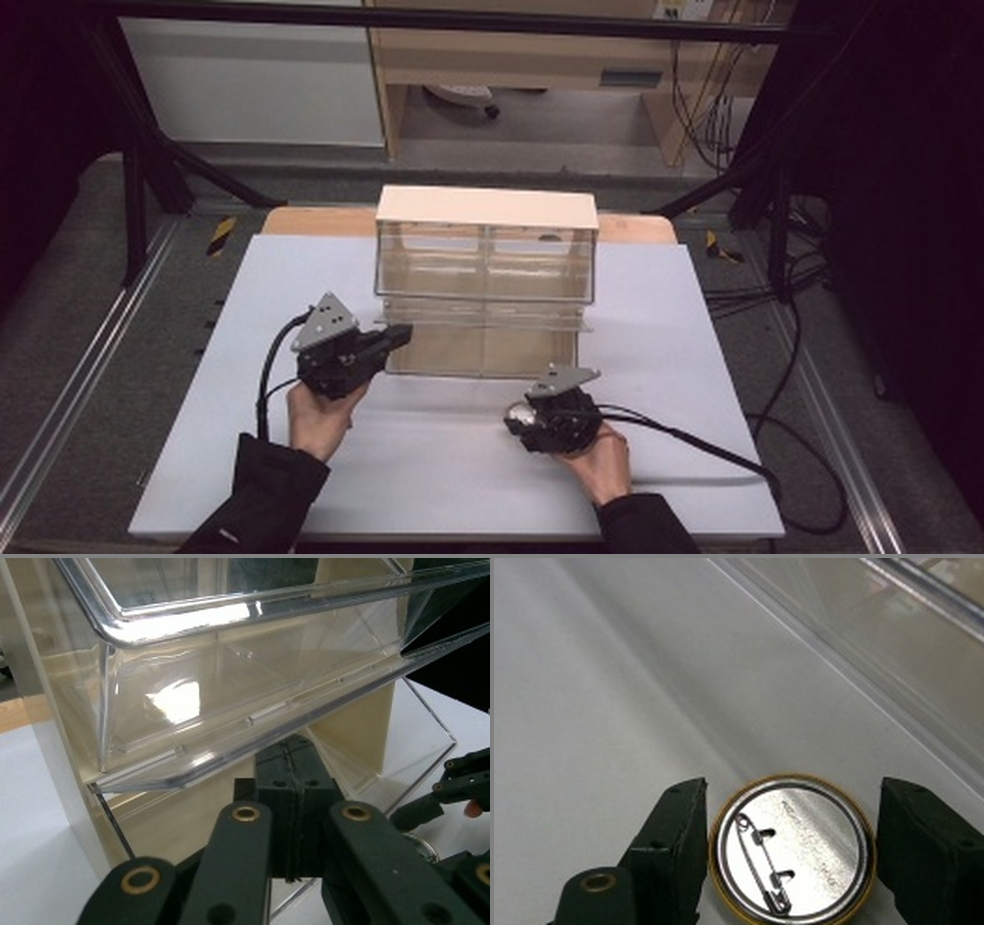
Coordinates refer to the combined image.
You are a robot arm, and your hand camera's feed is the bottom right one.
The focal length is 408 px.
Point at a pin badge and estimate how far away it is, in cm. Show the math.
Position in the image: (794, 854)
Edges: (710, 855), (874, 855)
Size in the image = 874 - 710 = 164 px
Real size: about 3.6 cm
Distance = focal length * real size / size in the image = 408 * 3.6 / 164 = 9.0 cm
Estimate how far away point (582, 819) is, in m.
0.12
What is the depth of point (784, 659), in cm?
15.1
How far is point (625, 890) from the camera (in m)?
0.06
